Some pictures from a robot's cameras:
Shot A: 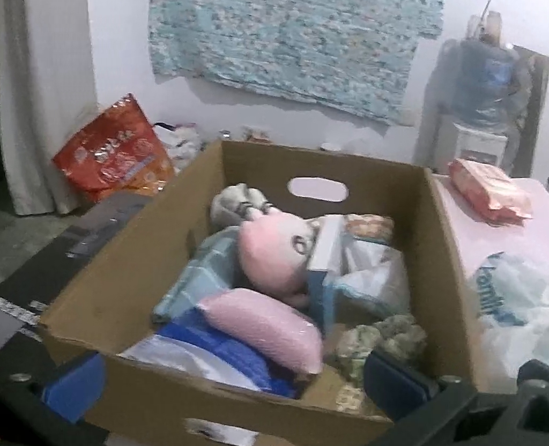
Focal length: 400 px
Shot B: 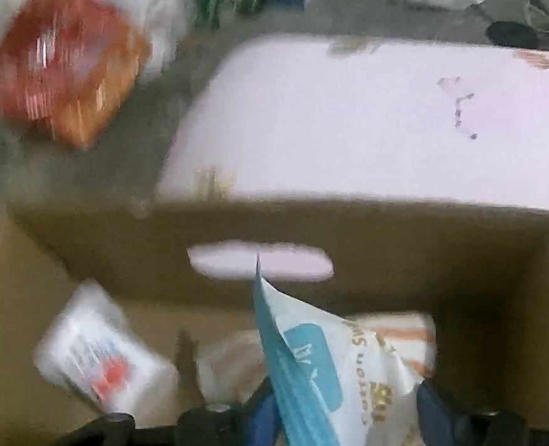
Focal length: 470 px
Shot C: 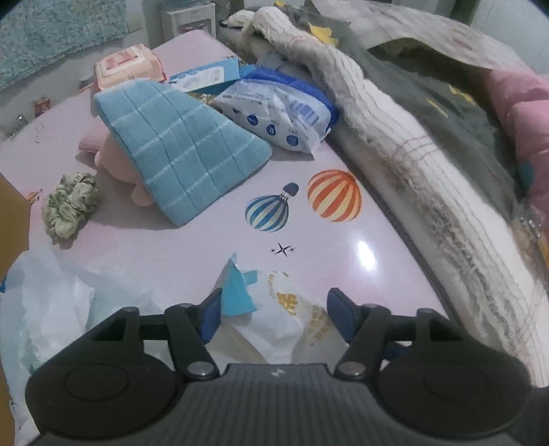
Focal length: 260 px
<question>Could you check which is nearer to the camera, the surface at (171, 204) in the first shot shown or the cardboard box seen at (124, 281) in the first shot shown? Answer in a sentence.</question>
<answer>Of the cardboard box seen at (124, 281) in the first shot shown and the surface at (171, 204) in the first shot shown, the one nearer the lens is the cardboard box seen at (124, 281) in the first shot shown.</answer>
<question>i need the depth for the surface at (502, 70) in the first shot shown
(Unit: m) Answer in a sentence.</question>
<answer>The camera sees the surface at (502, 70) in the first shot shown at a depth of 1.465 metres.</answer>
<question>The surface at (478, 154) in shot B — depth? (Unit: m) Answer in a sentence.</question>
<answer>The surface at (478, 154) in shot B is at a depth of 0.346 metres.</answer>
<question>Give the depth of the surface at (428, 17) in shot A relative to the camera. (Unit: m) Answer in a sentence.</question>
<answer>The camera is separated from the surface at (428, 17) in shot A by 1.602 metres.</answer>
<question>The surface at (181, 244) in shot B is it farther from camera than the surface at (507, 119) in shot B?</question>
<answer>Nope</answer>
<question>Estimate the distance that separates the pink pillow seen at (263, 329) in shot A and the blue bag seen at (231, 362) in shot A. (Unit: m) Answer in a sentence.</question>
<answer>The straight-line distance between the pink pillow seen at (263, 329) in shot A and the blue bag seen at (231, 362) in shot A is 0.037 metres.</answer>
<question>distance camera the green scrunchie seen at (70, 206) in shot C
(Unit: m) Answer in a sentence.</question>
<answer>Along the camera's viewing axis, the green scrunchie seen at (70, 206) in shot C is 0.201 metres out.</answer>
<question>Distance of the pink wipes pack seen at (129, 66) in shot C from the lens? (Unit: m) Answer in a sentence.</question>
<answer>The pink wipes pack seen at (129, 66) in shot C is at a depth of 0.289 metres.</answer>
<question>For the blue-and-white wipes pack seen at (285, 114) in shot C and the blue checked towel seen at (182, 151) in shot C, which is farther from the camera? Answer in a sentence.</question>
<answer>Comparing the blue checked towel seen at (182, 151) in shot C and the blue-and-white wipes pack seen at (285, 114) in shot C, the more distant object is the blue-and-white wipes pack.</answer>
